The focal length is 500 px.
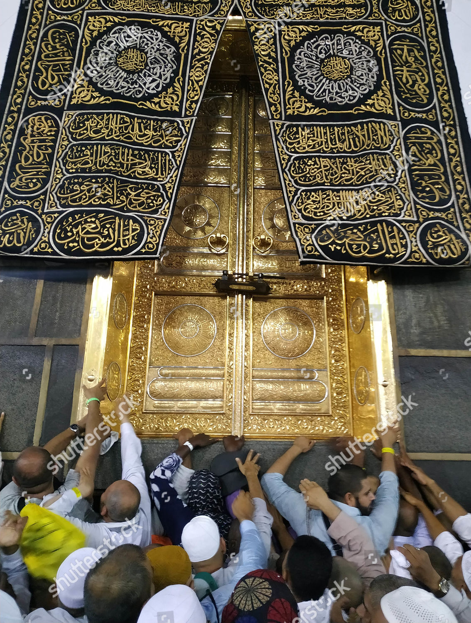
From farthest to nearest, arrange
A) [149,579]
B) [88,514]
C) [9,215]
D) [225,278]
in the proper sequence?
[225,278] → [9,215] → [88,514] → [149,579]

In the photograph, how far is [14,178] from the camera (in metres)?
3.72

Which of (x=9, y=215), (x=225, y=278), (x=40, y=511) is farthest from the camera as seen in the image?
(x=225, y=278)

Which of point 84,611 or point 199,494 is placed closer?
point 84,611

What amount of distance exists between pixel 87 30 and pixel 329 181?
243 centimetres

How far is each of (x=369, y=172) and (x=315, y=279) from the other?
127 centimetres

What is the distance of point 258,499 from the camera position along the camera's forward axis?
262 cm

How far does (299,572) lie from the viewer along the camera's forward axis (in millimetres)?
1915

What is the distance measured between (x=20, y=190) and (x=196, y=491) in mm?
2495

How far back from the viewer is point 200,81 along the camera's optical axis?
400 centimetres

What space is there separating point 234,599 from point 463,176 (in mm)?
3342

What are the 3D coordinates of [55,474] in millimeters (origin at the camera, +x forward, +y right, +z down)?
(3240, -1164, 1054)

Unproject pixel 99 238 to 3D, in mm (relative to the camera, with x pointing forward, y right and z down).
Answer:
(3488, -944, -510)

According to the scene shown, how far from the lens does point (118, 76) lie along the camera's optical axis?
4.03 m

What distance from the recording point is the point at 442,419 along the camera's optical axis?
361cm

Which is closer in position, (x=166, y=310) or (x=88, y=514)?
(x=88, y=514)

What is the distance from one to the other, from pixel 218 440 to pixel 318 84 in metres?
2.90

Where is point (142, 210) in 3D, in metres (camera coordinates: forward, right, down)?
(3.59, -0.67, -0.72)

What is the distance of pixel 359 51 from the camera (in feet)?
13.6

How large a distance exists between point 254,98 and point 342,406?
10.9 ft

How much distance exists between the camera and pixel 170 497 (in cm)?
267

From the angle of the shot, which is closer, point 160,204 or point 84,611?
point 84,611

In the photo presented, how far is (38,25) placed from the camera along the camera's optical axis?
4.23 meters
